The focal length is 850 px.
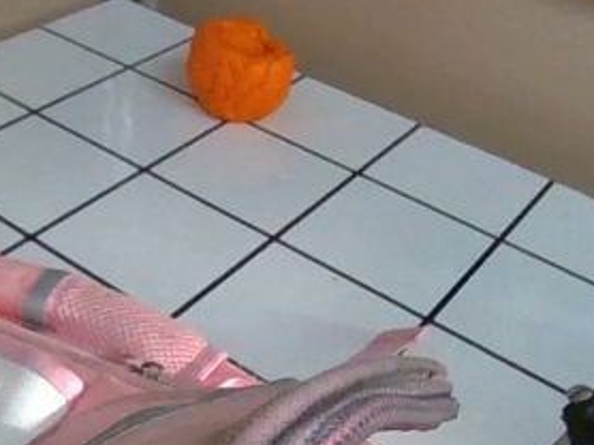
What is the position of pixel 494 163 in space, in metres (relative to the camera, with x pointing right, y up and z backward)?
(0.133, 0.039, -0.619)

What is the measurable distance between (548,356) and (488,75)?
10.61 inches

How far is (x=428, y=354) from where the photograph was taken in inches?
17.55

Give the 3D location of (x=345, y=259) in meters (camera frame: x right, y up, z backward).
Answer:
(0.026, -0.022, -0.499)

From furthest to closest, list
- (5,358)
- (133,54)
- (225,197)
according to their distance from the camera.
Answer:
(133,54) → (225,197) → (5,358)

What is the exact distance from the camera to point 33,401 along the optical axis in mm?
274

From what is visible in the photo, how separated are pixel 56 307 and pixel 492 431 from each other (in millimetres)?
212

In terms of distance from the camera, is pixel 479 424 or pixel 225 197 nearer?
pixel 479 424

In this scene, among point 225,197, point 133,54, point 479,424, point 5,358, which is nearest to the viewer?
point 5,358

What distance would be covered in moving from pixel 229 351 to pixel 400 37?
0.358 m

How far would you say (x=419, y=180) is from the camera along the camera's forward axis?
0.584 m

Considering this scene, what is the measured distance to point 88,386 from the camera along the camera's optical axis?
0.287 m

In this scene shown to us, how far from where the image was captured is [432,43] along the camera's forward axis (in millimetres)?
679

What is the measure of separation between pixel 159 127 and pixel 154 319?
25.2cm

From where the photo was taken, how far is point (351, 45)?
28.09 inches

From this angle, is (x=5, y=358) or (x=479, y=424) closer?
(x=5, y=358)

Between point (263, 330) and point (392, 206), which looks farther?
point (392, 206)

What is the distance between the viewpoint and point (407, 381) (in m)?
0.156

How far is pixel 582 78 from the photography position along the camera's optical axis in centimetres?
63.5

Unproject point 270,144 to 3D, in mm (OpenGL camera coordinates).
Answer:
(-20, 52, -591)

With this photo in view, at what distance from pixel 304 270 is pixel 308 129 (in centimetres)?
16.1

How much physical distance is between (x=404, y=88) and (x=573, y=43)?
0.417ft

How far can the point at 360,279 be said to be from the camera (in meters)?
0.486
